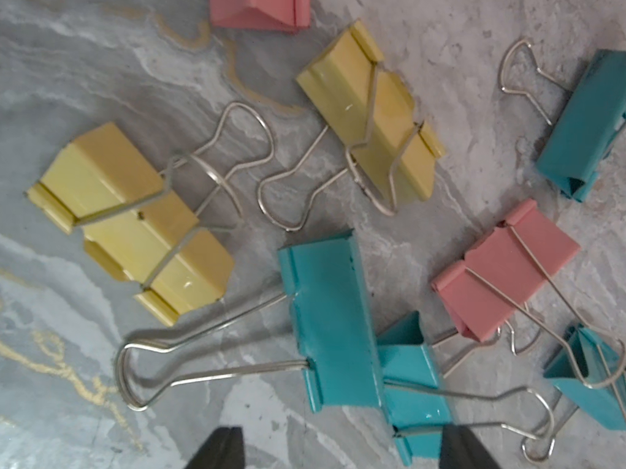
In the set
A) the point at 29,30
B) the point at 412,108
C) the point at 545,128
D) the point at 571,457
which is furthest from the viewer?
the point at 571,457

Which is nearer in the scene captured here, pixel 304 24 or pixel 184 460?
pixel 304 24

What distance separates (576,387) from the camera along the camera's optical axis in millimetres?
176

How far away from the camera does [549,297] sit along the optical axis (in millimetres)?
174

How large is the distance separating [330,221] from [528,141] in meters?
0.086

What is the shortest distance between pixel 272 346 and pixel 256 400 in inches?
0.73

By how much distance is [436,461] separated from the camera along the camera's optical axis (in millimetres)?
175

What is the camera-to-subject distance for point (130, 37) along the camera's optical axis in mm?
115

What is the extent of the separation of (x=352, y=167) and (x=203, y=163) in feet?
0.156

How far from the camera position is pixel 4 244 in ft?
0.388

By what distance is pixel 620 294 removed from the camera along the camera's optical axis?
0.608ft

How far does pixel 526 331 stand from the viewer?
17.5cm

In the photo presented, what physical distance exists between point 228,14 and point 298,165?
0.147ft

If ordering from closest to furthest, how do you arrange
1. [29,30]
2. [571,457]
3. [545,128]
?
1. [29,30]
2. [545,128]
3. [571,457]

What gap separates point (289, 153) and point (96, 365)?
0.083 metres

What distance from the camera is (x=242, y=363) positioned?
0.470ft

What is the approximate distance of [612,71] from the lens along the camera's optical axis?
5.66 inches

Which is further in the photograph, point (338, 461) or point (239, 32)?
point (338, 461)

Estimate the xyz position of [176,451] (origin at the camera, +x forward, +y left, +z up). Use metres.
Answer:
(0.143, 0.044, -0.066)

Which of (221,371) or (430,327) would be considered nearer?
(221,371)

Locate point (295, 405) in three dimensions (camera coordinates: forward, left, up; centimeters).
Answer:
(15.2, 0.6, -5.7)

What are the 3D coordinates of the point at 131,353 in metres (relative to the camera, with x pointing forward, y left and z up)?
(0.133, 0.055, -0.033)

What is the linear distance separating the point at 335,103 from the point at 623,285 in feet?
0.542
